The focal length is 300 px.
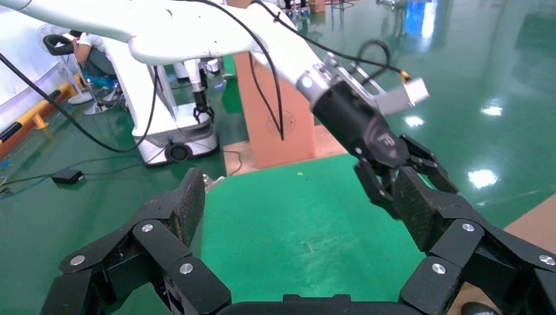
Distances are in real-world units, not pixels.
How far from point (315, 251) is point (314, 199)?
15.7 cm

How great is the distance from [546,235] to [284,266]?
43.0 cm

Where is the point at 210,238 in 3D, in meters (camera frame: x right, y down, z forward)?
(-0.148, 0.177, 0.650)

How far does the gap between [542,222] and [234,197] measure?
0.606 meters

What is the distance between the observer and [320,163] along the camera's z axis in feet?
2.736

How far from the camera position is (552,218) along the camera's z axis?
441 millimetres

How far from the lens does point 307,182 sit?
0.782 meters

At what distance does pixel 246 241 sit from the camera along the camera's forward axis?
63.5cm

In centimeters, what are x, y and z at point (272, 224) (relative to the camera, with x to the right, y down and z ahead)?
(-1.3, 15.2, 67.3)

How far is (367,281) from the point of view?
0.536m

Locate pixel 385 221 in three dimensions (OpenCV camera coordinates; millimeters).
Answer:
(239, 142, 656)

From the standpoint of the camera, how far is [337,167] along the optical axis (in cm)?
81.9

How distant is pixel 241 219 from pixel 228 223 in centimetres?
3.0

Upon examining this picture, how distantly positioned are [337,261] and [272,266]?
127 mm

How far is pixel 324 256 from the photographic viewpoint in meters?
0.589

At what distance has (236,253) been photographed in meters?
0.608

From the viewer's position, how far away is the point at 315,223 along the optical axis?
0.664 metres

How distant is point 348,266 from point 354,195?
205mm
